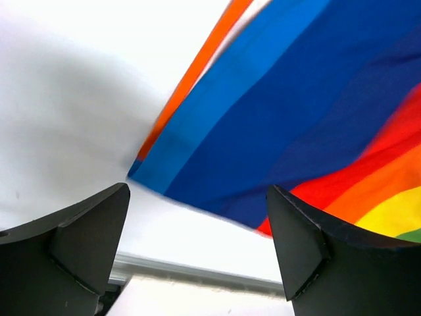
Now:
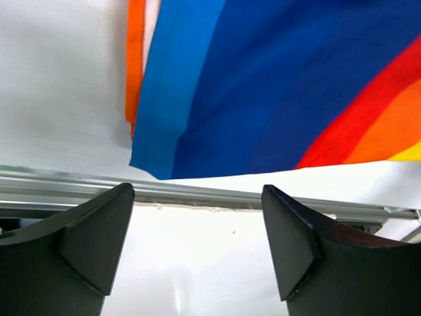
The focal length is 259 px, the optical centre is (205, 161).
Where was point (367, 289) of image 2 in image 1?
on the gripper
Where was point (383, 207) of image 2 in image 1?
hidden
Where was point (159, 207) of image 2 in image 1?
[172, 283]
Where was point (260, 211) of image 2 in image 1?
[254, 294]
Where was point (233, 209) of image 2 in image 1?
[232, 290]
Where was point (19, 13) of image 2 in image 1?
[118, 156]
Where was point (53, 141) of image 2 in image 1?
hidden
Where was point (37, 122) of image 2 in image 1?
hidden
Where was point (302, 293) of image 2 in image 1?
on the gripper
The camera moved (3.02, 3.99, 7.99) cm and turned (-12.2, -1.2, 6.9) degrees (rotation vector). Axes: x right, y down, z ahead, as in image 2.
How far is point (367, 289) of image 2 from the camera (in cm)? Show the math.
In image 1: it moves with the camera, so can't triangulate
Depth ≈ 5.6 cm
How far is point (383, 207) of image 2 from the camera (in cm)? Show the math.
In image 1: hidden, so can't triangulate
Depth ≈ 54.0 cm
